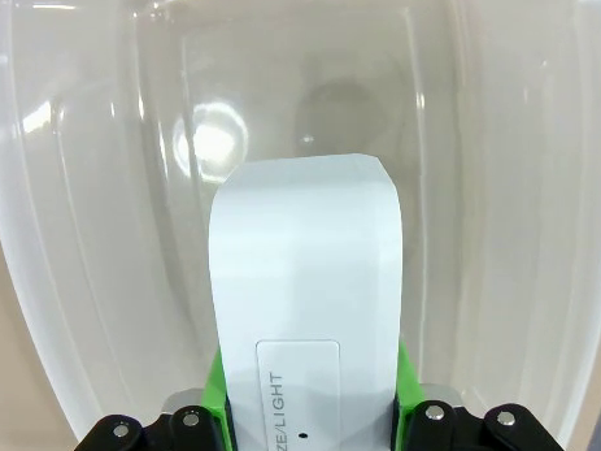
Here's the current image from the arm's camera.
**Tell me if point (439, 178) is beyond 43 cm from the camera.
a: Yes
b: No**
b

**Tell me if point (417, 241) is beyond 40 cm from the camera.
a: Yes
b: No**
b

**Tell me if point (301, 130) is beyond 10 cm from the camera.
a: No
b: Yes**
b

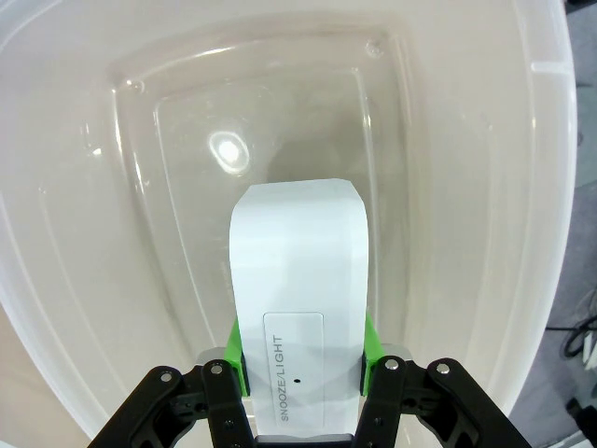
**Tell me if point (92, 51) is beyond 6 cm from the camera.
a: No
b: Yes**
b

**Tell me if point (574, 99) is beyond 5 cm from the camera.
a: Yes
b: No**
a

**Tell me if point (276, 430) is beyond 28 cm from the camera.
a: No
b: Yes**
a

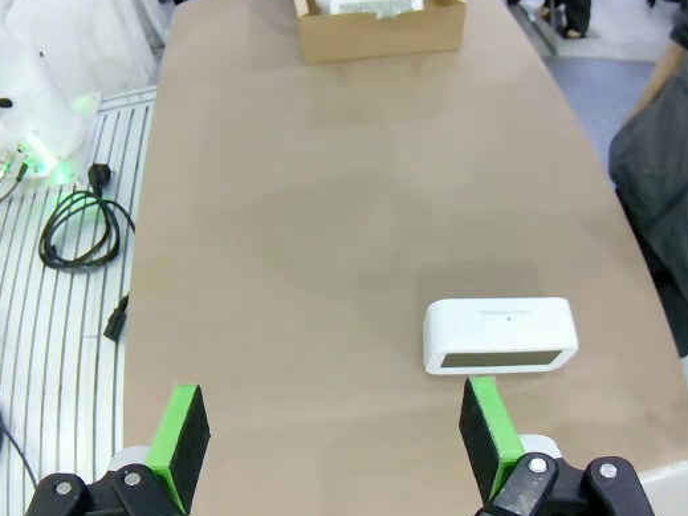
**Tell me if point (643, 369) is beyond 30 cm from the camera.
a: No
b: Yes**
b

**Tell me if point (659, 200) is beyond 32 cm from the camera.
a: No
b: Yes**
b

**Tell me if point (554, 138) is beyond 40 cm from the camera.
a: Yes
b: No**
a

